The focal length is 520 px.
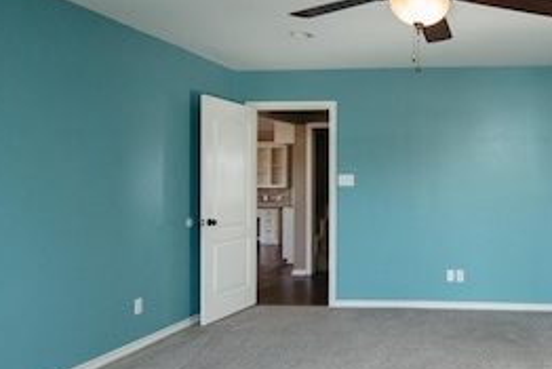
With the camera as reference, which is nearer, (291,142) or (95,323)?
(95,323)

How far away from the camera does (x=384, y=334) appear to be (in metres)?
4.33

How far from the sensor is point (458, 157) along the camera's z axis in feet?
16.6

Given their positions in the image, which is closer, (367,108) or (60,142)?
(60,142)

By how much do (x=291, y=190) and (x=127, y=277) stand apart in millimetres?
4141

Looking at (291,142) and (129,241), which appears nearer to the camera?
(129,241)

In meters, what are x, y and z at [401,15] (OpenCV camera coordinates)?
(0.56, -0.73, 2.20)

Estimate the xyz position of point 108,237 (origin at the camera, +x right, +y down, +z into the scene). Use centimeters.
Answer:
(-112, 38, 411)

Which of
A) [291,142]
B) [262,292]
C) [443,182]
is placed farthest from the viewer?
[291,142]

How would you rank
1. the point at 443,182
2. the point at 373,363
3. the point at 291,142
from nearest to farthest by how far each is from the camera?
the point at 373,363, the point at 443,182, the point at 291,142

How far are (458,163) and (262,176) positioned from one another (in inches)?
181

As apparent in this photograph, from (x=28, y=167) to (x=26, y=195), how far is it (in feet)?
0.53

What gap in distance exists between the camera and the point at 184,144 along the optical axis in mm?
4929

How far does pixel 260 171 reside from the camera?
9.08 metres

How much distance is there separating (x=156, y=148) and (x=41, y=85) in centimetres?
115

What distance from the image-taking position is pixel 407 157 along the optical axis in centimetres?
521

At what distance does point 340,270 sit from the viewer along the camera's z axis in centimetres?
542

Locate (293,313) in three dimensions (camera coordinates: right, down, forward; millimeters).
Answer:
(240, 1282, 5249)

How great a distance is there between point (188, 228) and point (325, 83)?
2.00 m

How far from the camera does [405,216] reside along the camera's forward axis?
5.21 metres

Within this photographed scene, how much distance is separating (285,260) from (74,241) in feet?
16.0

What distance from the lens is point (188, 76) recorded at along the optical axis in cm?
500

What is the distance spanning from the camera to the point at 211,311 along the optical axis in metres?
4.99
